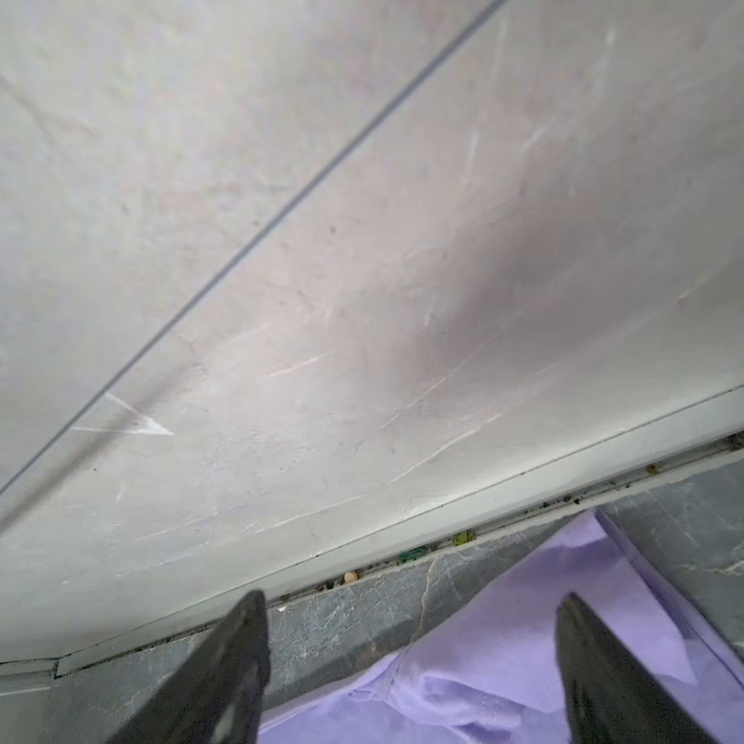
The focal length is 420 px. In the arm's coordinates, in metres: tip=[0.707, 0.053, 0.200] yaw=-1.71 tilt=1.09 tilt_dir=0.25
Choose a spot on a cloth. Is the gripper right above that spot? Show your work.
Cloth: at (473, 683)
Where the gripper would land: (605, 611)
Offset right in the picture ≈ -0.074 m
Offset up in the picture ≈ -0.033 m
Picture right, in the arm's axes = (cos(yaw), sin(yaw)) = (cos(-1.71), sin(-1.71)) = (-0.139, -0.990)
Picture up, in the arm's axes = (-sin(yaw), cos(yaw)) = (0.990, -0.139)
Move = offset right × picture right + offset up × picture up = -0.074 × (-0.139, -0.990) + (-0.033) × (0.990, -0.139) = (-0.022, 0.078) m
New position = tip + move = (0.707, 0.053) + (-0.022, 0.078) = (0.685, 0.131) m
Length of the move = √((-0.022)² + 0.078²) = 0.081 m
Lined up (within 0.02 m)? 0.081 ≥ 0.02, so no
